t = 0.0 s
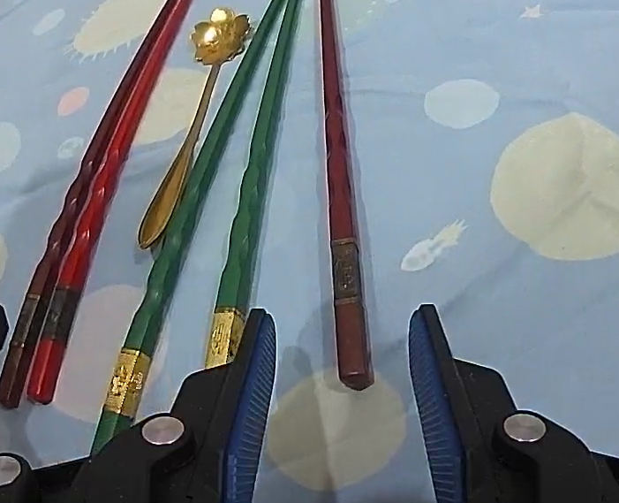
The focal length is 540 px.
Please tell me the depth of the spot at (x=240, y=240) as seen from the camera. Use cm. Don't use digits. Seventeen centimetres
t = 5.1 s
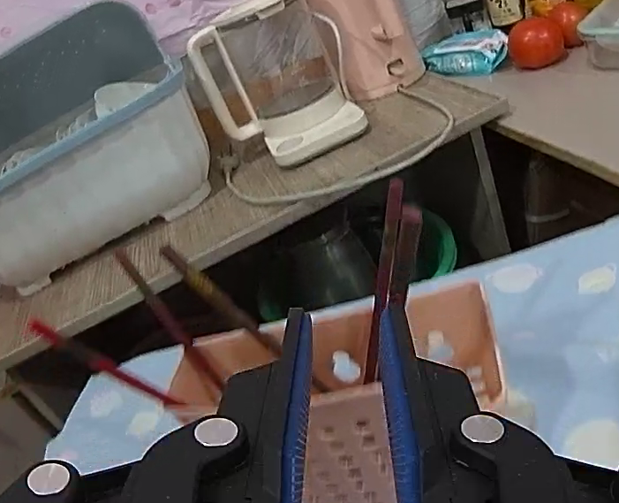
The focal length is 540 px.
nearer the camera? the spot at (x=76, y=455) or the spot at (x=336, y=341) The spot at (x=336, y=341)
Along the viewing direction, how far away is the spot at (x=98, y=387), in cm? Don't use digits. Sixty-one centimetres
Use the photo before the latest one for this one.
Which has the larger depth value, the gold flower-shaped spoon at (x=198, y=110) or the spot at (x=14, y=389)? The gold flower-shaped spoon at (x=198, y=110)
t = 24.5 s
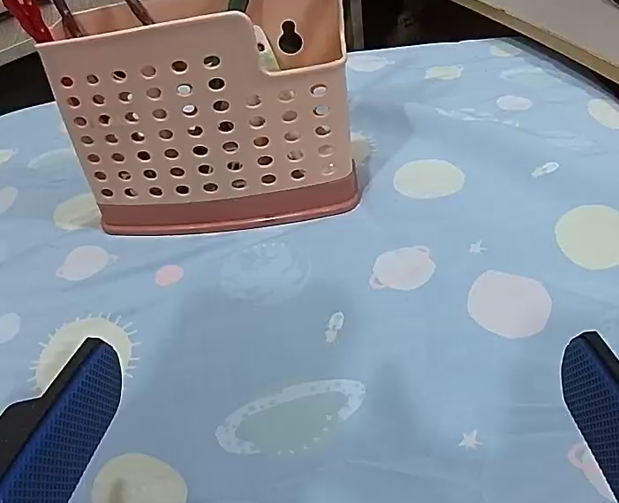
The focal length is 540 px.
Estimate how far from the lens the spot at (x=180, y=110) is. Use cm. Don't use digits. Thirty-one centimetres
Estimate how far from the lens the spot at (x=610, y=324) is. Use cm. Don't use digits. Twenty-seven centimetres
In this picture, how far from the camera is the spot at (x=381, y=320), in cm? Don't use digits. Thirty centimetres
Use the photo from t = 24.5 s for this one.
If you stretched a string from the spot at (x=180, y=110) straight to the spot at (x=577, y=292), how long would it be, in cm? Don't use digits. Twenty-five centimetres
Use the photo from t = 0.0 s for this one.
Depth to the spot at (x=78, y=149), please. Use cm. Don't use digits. Twenty-two centimetres
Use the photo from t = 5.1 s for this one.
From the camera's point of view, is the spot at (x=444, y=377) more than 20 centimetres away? No
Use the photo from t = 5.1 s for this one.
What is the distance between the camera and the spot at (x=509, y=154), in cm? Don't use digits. Eighty-two centimetres
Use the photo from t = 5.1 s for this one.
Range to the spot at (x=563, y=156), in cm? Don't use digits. Fifty-seven centimetres
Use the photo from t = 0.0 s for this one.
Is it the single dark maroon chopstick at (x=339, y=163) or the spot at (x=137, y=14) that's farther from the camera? The spot at (x=137, y=14)
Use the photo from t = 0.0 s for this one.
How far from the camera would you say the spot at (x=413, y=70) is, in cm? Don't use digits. Nineteen centimetres
